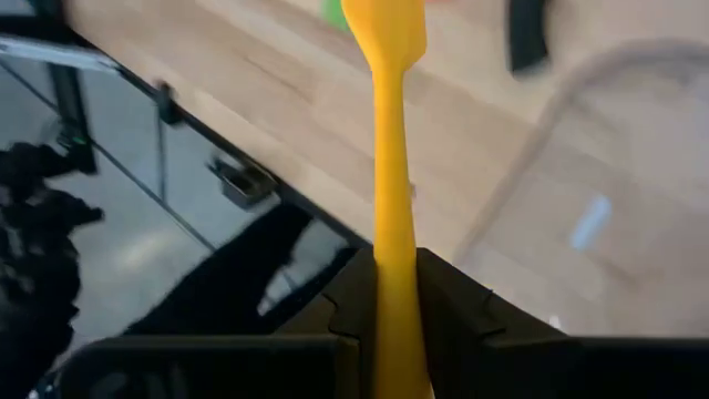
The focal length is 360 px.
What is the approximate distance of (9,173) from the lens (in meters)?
0.591

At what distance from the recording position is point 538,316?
12.31 inches

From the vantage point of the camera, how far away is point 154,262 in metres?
2.373

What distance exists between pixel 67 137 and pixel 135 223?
1966mm

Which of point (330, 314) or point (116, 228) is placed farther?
point (116, 228)

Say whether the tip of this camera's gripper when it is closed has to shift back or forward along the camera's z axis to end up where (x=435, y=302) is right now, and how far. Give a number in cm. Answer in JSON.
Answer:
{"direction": "back", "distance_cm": 3.1}

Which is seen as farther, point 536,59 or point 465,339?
point 536,59

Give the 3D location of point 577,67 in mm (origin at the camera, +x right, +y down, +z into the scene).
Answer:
(140, -86, 225)

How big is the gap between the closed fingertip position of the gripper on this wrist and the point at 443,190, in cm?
21.8

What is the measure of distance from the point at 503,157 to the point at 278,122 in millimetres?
237

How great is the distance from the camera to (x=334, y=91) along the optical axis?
1.101 feet

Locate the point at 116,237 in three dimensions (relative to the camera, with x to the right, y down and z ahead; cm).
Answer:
(-160.8, 23.3, 238.2)

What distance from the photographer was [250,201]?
15.87 inches

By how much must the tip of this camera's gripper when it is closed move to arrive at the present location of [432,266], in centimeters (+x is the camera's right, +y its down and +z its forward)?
(0.9, -0.3, -1.9)

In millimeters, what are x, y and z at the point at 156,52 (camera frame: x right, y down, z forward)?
(-261, -196, 464)

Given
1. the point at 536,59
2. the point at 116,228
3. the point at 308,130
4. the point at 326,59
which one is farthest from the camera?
the point at 116,228

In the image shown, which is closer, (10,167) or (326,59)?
(326,59)

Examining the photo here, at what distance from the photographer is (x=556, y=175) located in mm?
258

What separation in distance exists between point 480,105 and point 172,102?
41.7 centimetres

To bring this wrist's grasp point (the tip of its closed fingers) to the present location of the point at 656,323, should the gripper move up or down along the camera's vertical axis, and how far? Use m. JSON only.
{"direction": "down", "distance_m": 0.070}

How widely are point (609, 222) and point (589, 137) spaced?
0.063 metres

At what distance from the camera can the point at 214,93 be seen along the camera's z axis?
17.05 inches

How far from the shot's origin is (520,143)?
0.264m

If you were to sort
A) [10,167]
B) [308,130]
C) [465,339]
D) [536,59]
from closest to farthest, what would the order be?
[465,339] < [536,59] < [308,130] < [10,167]

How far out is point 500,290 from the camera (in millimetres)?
323

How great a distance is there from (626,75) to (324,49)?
229mm
